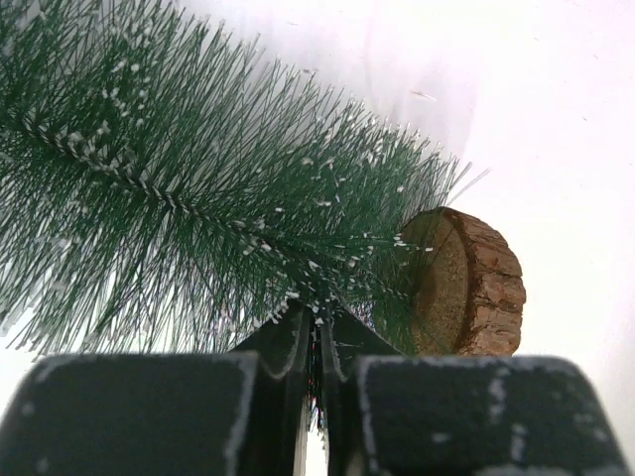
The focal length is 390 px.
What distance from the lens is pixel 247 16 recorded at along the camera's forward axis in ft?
0.57

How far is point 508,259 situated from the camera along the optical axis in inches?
5.62

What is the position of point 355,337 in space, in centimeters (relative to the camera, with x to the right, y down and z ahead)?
(0.8, 2.2, 8.9)

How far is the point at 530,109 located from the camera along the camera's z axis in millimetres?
206

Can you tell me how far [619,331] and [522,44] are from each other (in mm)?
198

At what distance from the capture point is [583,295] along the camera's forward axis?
24.5 centimetres

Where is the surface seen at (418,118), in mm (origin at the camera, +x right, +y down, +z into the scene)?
(50, -63, 199)

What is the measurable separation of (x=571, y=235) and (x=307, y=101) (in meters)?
0.18

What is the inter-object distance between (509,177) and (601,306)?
115 mm

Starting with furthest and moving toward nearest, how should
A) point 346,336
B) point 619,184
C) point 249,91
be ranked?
1. point 619,184
2. point 249,91
3. point 346,336

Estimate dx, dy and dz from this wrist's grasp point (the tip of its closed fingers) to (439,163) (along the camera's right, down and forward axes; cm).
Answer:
(6.5, -5.9, 5.7)

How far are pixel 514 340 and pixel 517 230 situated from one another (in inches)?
4.34

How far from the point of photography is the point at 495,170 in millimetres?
213

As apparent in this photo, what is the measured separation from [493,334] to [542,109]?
142 mm

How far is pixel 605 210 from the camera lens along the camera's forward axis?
0.23m

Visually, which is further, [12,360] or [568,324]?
[568,324]

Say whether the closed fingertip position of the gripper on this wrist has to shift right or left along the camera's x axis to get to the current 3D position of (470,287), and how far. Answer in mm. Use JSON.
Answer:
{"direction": "right", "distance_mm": 54}

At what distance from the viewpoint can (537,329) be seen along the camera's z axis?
0.25 metres

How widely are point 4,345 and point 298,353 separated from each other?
0.651ft

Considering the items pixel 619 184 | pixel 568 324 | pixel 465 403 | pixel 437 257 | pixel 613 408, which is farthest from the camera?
pixel 613 408

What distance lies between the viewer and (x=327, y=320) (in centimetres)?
10.1

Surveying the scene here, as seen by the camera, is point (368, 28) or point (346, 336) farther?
point (368, 28)

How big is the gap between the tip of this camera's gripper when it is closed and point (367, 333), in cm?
6.0

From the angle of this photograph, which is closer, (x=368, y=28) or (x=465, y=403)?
(x=465, y=403)

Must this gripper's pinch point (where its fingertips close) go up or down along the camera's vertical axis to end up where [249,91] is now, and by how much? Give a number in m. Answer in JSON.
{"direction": "up", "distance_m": 0.088}

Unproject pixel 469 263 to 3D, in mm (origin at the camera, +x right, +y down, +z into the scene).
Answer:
(54, 8, 139)

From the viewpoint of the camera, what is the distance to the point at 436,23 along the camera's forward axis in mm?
187
